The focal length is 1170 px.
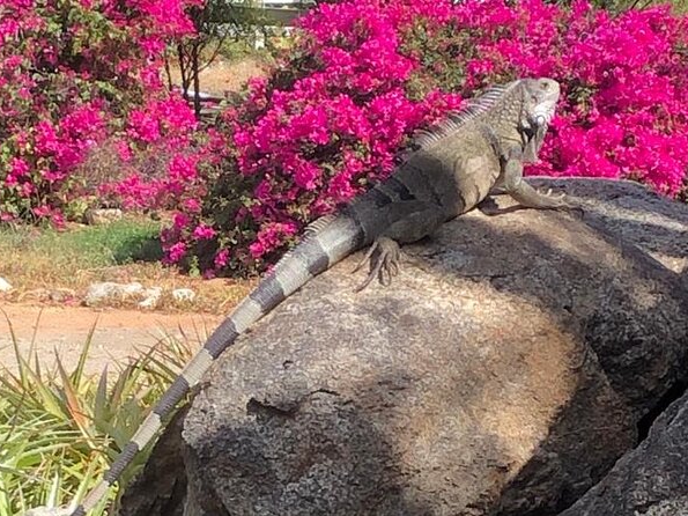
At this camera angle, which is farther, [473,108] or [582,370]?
[473,108]

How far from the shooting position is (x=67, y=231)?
467 inches

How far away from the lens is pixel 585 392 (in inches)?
129

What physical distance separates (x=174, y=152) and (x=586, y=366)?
969cm

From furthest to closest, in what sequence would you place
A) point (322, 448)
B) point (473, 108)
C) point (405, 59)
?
point (405, 59), point (473, 108), point (322, 448)

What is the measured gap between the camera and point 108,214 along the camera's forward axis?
42.2 feet

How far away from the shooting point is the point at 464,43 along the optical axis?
9.18 metres

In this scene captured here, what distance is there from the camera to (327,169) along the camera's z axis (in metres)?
8.77

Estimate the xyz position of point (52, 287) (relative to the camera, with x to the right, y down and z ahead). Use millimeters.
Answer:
(-2285, 231, 9178)

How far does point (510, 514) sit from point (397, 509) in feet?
1.14

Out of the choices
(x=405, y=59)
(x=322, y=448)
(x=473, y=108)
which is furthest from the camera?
(x=405, y=59)

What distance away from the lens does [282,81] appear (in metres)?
9.59

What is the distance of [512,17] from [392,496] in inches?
262

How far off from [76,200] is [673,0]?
37.7 feet

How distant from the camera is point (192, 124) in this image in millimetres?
13167

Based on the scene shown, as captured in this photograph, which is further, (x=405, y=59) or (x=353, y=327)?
(x=405, y=59)

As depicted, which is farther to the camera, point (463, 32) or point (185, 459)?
point (463, 32)

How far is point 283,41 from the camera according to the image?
11527 millimetres

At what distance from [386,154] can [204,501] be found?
5802 millimetres

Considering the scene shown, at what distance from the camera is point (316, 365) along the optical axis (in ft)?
9.92

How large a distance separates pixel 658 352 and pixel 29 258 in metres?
7.58

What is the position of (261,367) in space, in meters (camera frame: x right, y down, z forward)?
(-0.22, 0.29, 3.08)

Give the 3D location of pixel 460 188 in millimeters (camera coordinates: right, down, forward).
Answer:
(397, -238, 3990)
